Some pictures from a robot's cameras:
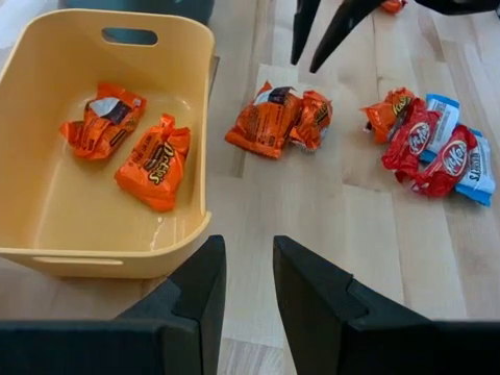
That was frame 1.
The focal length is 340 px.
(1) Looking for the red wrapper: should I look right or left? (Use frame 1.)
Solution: Right
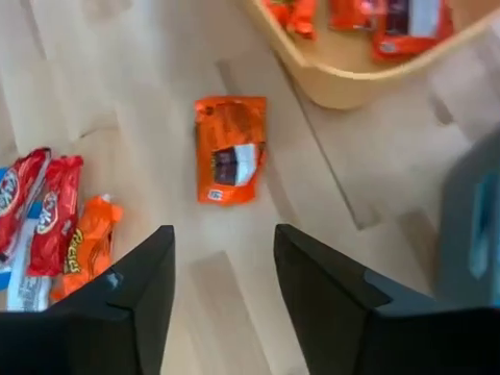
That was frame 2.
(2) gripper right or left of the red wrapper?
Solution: Right
